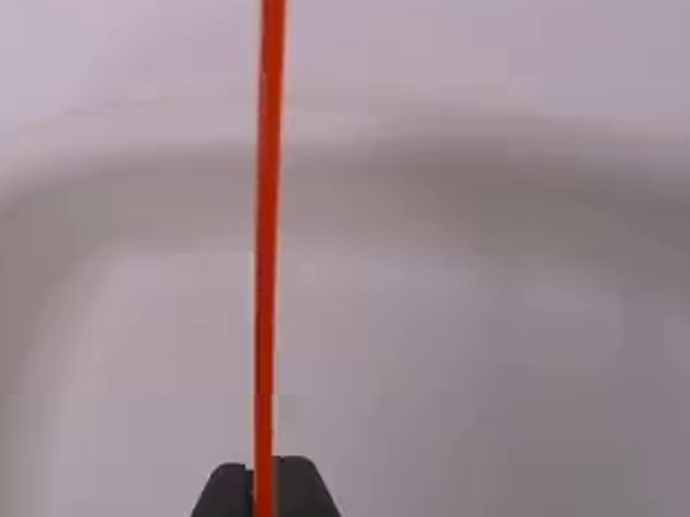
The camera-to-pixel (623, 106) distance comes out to 189 mm.
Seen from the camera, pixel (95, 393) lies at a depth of 192 mm.
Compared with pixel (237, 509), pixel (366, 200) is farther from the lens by 96 mm.
